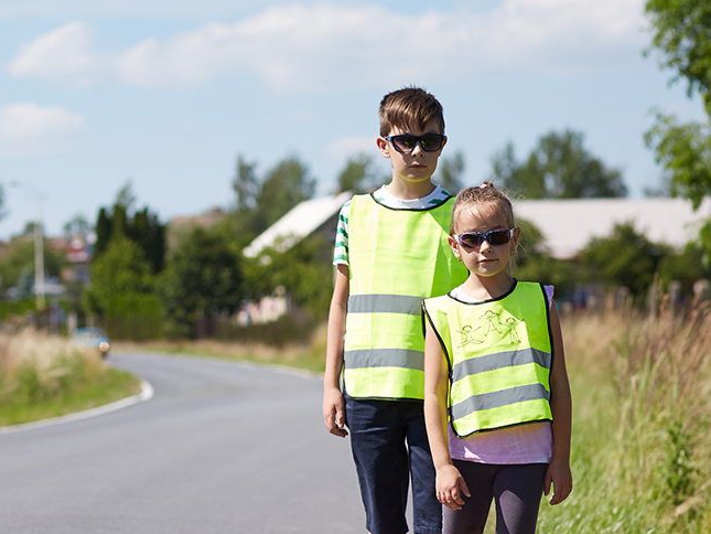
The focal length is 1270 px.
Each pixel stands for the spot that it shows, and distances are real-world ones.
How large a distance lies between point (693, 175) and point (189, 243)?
4016 cm

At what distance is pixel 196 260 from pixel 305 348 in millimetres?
17628

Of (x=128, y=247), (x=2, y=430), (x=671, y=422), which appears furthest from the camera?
(x=128, y=247)

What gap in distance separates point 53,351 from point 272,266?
39198 millimetres

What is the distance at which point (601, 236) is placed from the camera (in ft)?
236

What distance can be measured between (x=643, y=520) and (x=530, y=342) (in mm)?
3093

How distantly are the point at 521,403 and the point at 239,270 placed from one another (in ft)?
210

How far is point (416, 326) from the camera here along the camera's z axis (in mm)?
4387

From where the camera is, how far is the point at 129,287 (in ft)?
249

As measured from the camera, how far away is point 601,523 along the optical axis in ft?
21.4

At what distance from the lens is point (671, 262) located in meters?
59.7

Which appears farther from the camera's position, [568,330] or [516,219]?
[568,330]

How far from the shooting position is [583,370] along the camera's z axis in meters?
17.1

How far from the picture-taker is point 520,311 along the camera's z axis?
4.10 meters

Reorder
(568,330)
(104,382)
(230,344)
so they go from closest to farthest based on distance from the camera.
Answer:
(568,330)
(104,382)
(230,344)

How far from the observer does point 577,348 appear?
18.9 m

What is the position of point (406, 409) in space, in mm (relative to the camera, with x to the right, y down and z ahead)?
(178, 502, 4432)

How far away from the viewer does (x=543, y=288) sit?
418 centimetres

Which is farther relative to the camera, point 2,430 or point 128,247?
point 128,247

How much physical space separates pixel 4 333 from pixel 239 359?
21775mm

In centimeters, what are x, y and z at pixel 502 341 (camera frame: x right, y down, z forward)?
(47, 24, 407)

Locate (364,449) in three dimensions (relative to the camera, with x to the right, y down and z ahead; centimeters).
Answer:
(3, 65, 447)

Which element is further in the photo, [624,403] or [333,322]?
[624,403]
